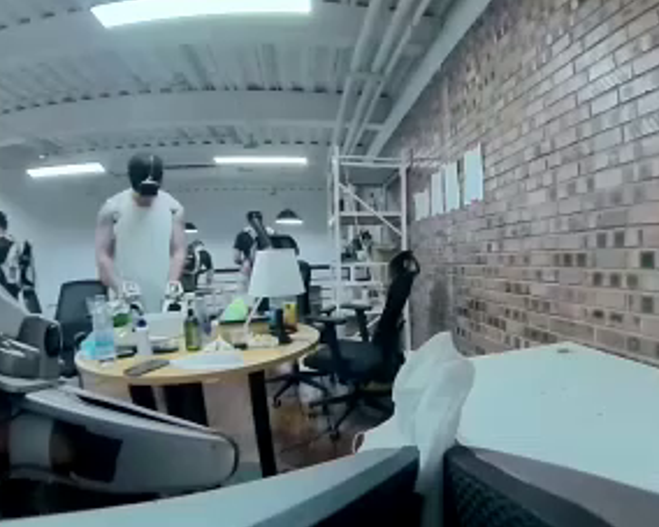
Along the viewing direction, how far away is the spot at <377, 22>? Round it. Measured from the camera, the spot at <377, 22> is 219 centimetres away.
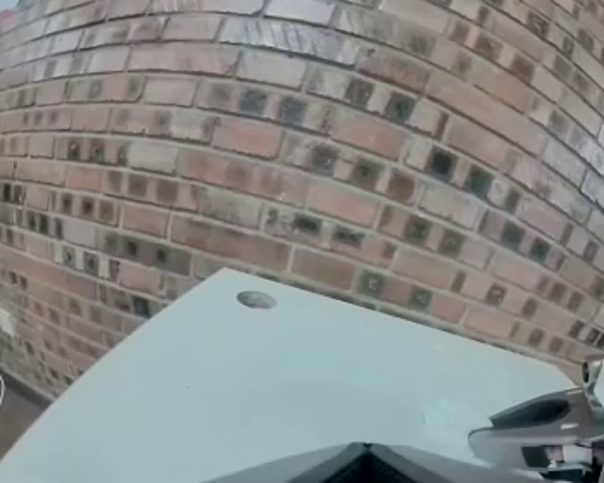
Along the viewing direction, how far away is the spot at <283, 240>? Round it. Measured from the camera, the spot at <283, 240> is 47 centimetres away.
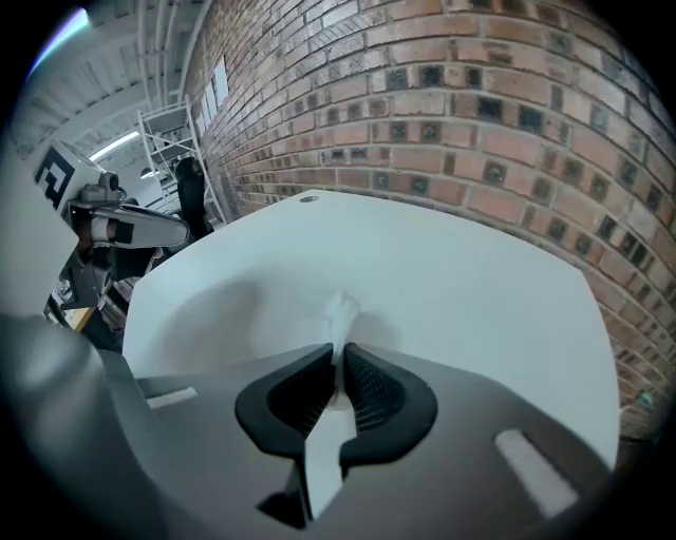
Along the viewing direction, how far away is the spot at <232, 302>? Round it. Measured from the camera, the spot at <232, 302> is 17 centimetres away.
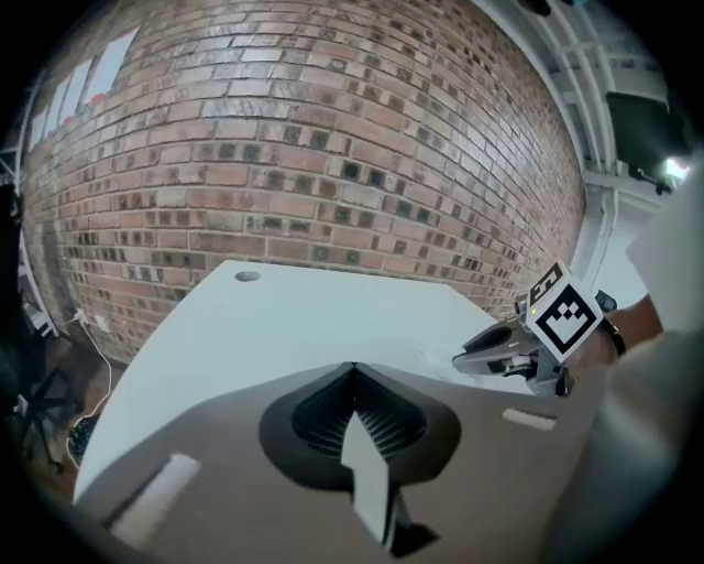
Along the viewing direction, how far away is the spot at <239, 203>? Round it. Measured from the camera, the spot at <239, 203> is 36 centimetres away.
